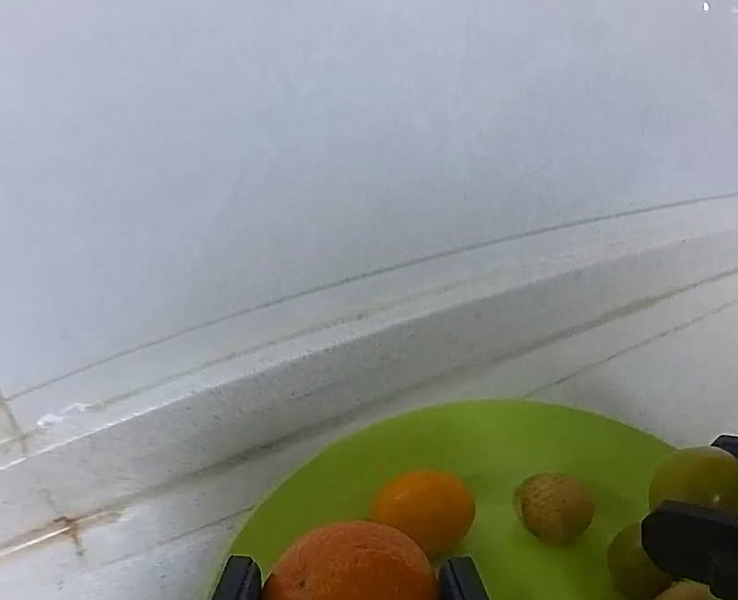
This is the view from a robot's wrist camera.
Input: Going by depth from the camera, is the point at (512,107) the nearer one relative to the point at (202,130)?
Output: nope
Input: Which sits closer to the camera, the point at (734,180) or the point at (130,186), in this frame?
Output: the point at (130,186)
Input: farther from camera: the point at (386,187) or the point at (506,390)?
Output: the point at (506,390)
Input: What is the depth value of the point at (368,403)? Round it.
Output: 10in
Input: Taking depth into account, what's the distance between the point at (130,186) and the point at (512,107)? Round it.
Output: 6in
